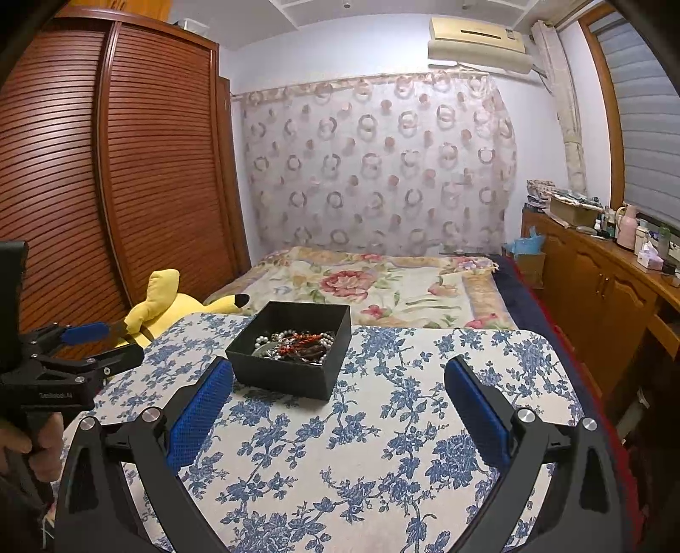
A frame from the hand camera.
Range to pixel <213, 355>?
14.7 inches
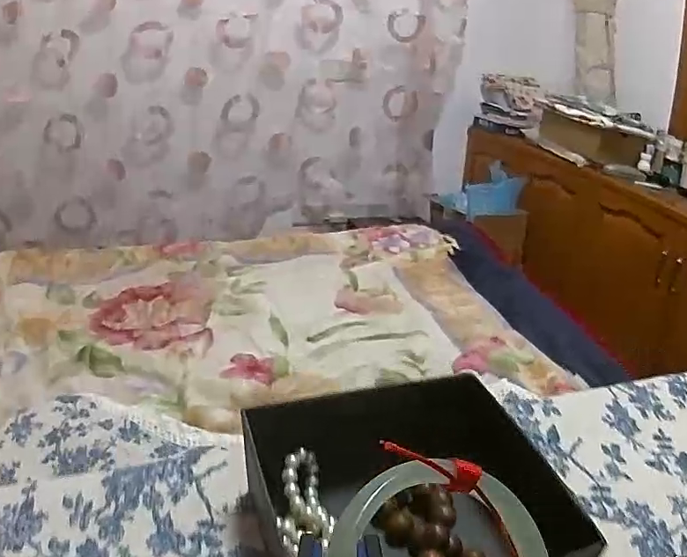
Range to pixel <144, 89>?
70.5 inches
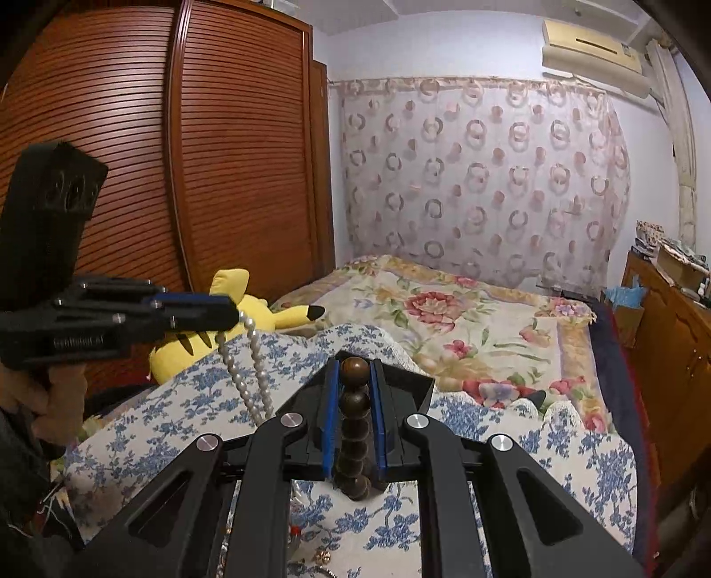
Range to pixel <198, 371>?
15.7 inches
